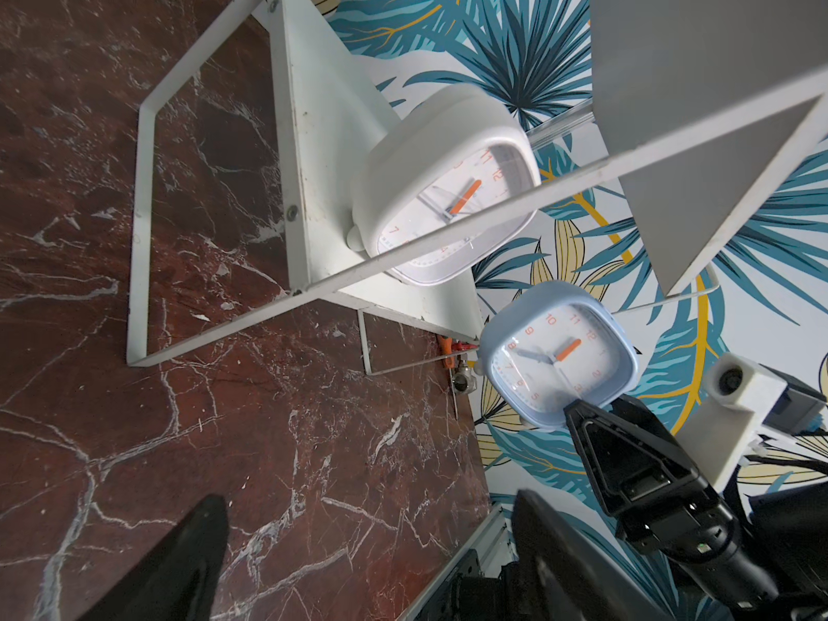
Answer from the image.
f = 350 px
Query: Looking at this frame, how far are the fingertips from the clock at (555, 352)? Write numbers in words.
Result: twenty-one centimetres
